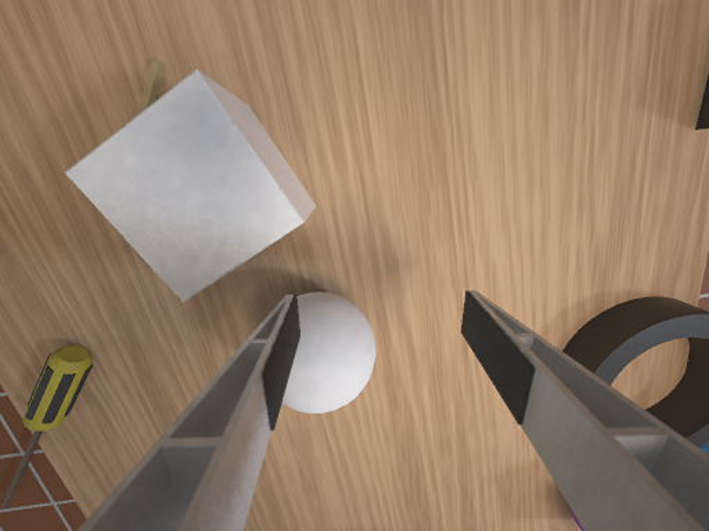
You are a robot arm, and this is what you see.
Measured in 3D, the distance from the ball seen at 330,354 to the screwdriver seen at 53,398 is 0.16 meters.
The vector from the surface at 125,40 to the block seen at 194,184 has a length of 0.09 meters.
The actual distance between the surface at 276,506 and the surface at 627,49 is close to 0.34 meters.
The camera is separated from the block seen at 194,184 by 0.10 meters.
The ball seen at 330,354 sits 0.12 meters from the camera.
